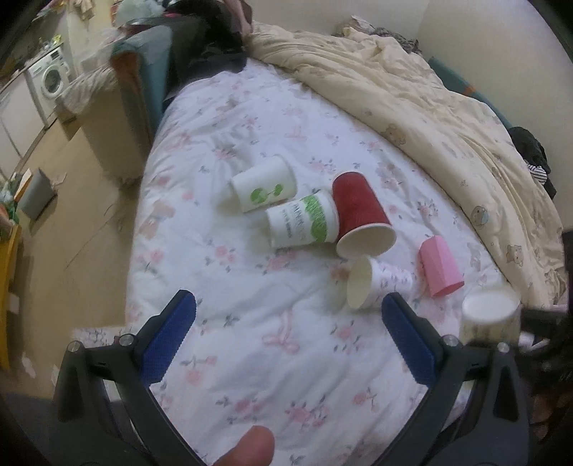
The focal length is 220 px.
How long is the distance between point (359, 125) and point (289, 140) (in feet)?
0.716

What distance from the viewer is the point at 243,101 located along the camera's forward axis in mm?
462

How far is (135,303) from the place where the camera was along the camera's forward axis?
0.706ft

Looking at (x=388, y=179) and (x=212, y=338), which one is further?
(x=388, y=179)

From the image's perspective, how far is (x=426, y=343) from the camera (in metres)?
0.064

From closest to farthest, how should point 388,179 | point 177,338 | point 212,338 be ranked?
1. point 177,338
2. point 212,338
3. point 388,179

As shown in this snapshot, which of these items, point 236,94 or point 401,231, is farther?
point 236,94

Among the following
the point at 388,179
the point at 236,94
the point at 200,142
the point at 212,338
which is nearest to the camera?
the point at 212,338

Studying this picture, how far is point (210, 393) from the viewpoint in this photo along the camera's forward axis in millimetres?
183

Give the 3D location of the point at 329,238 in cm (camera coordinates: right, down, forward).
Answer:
(5.5, 1.1, 28.7)

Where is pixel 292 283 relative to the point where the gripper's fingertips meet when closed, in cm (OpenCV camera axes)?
(0.6, 3.5, 15.4)

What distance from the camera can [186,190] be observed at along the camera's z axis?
310 mm

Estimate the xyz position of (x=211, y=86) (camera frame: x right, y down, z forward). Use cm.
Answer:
(-20.2, -38.0, 47.0)

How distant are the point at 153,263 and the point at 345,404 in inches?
11.98

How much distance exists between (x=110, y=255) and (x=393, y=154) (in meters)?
1.044

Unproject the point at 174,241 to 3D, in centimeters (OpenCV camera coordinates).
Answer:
(-15.1, 1.4, 26.6)

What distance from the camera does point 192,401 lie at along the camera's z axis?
6.65 inches

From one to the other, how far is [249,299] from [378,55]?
123.3 centimetres

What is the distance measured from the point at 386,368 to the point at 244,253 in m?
0.259

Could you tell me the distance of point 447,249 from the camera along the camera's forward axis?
0.999 feet

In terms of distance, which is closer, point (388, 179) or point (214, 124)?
point (214, 124)

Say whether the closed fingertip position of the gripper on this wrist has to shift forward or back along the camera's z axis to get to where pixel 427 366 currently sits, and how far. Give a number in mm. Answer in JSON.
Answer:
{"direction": "back", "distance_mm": 72}

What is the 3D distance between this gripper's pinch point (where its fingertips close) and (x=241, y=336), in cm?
15.1

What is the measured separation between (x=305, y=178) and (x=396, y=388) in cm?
37.4

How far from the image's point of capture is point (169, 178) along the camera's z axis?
1.034ft

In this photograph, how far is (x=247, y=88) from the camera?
19.73 inches

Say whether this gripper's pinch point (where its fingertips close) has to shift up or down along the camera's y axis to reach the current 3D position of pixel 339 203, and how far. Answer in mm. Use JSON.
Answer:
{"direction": "up", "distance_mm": 74}
